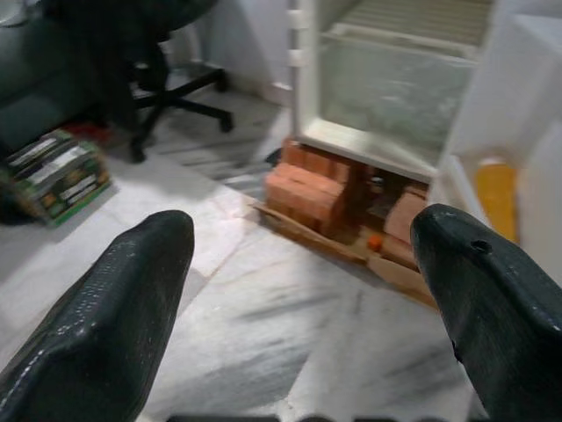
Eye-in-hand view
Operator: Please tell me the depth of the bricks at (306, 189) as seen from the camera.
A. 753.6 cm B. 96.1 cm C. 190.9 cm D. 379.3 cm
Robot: B. 96.1 cm
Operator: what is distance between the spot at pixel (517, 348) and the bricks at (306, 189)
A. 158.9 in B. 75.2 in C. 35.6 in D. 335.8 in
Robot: C. 35.6 in
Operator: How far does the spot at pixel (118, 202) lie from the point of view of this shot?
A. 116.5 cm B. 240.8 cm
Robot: A. 116.5 cm
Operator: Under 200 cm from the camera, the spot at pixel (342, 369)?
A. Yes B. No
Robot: A. Yes
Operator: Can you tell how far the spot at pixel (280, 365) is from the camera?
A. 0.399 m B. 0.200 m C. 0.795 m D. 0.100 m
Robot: C. 0.795 m
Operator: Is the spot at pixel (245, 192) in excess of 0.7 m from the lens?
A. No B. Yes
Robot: B. Yes
